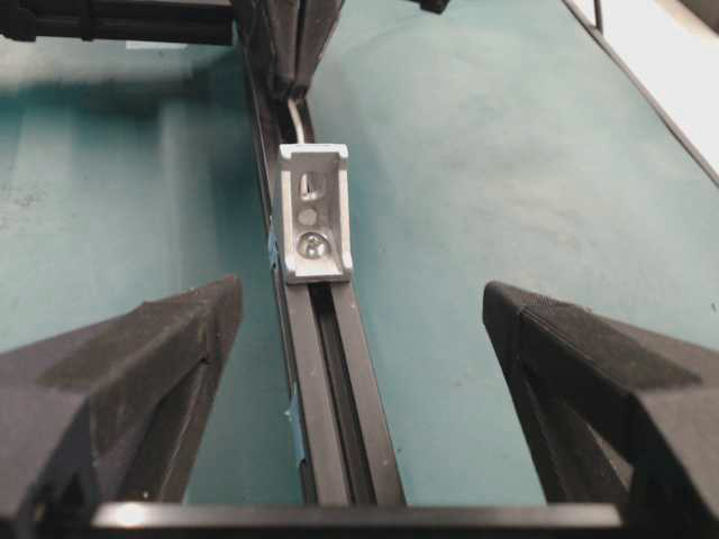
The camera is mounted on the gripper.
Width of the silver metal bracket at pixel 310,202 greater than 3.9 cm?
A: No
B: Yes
A: No
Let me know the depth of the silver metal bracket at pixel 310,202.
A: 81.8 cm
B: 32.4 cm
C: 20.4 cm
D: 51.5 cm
C: 20.4 cm
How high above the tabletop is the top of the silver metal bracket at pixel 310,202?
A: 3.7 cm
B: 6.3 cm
B: 6.3 cm
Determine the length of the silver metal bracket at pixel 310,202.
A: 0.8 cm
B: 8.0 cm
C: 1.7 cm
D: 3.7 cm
D: 3.7 cm
